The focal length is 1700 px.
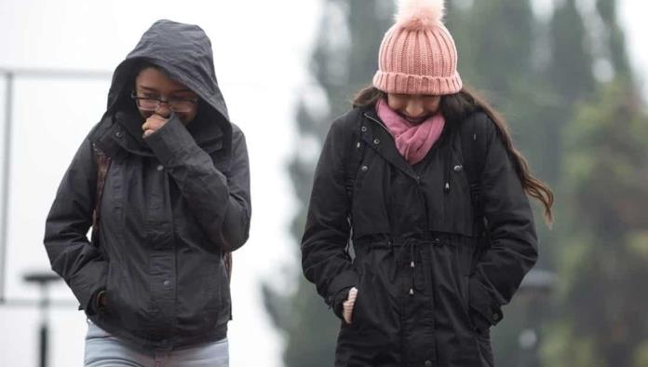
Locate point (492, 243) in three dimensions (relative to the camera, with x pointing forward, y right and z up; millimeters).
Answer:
(5066, 500, -179)

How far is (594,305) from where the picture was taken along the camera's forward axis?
92.6 feet

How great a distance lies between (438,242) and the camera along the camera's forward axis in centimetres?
498

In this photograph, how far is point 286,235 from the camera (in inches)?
527

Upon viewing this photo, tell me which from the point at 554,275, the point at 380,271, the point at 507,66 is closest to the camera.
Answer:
the point at 380,271

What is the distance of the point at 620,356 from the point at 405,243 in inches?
930

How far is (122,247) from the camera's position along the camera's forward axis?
4.97 metres

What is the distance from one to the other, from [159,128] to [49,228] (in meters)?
0.47

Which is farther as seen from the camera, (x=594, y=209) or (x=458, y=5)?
(x=458, y=5)

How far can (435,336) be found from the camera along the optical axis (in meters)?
4.93

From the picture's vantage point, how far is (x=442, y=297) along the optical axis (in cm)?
493

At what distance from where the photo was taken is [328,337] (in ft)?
68.9

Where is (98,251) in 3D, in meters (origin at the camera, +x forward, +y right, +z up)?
(5.05, -0.67, -0.20)

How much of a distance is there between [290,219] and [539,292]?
125 inches

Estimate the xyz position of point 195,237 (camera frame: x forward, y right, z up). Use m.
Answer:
(4.97, -0.37, -0.16)

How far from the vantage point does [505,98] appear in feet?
47.5

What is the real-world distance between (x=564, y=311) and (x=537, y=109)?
13173 mm

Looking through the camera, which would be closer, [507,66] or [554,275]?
[554,275]

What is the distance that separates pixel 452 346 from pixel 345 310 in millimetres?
326

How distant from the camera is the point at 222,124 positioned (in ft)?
16.8

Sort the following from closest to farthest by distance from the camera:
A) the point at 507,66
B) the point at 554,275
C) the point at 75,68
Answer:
the point at 75,68
the point at 554,275
the point at 507,66

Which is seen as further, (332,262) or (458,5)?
(458,5)

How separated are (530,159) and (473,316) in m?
18.6
